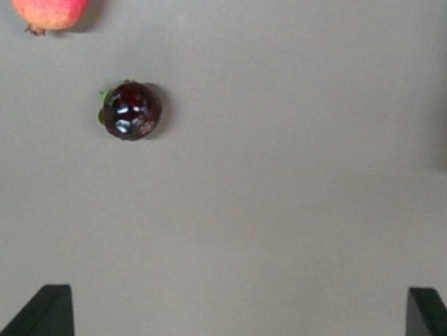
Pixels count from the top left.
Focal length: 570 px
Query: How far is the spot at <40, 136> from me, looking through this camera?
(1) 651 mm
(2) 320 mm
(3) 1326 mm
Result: (1)
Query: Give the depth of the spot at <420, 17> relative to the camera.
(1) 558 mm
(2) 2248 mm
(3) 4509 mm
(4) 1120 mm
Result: (1)
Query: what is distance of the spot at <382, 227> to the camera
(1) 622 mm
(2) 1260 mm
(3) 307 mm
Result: (1)
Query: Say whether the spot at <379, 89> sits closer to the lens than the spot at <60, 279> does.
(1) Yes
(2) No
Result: (1)
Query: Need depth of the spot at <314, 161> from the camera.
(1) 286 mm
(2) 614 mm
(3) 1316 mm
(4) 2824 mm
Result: (2)
